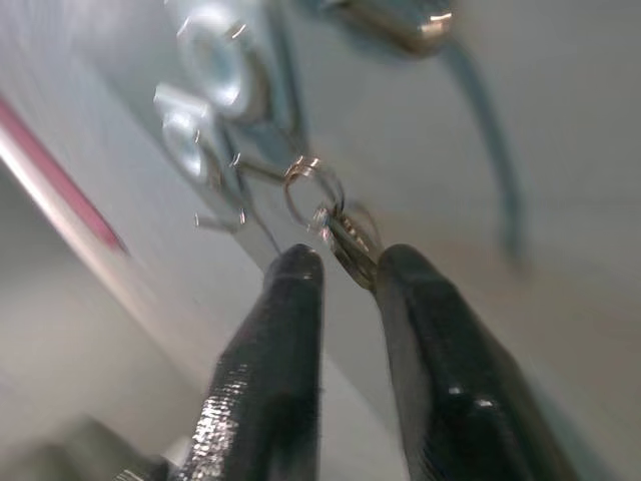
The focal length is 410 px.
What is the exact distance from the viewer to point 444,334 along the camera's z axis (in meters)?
0.067

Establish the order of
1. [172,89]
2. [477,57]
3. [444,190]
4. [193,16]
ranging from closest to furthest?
[477,57] < [444,190] < [193,16] < [172,89]

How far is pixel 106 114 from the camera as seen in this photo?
241 millimetres

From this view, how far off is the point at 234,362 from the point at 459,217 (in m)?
0.055

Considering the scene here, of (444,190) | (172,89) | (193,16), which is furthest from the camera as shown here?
(172,89)

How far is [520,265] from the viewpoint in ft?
0.271

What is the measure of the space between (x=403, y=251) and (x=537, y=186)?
1.30 inches

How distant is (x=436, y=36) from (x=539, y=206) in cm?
3.5

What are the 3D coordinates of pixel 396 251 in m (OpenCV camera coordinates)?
(0.018, 0.004, 0.097)

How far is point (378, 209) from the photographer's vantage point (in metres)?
0.104

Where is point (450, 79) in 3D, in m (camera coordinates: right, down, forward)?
(0.022, -0.027, 0.070)

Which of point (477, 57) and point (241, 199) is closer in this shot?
point (477, 57)

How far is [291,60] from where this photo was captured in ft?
0.315

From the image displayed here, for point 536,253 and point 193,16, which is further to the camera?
point 193,16

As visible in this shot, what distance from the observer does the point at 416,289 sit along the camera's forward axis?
0.256 ft

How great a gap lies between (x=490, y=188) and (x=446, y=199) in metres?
0.010

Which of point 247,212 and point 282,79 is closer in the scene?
point 282,79

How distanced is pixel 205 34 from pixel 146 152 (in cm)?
13.1

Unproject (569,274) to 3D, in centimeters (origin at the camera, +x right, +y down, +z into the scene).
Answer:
(4.7, 0.7, 7.7)

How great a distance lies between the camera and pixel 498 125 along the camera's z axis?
7.0 cm

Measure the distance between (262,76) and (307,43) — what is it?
0.021 metres

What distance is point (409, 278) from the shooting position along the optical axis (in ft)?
0.272

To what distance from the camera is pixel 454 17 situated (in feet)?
0.206
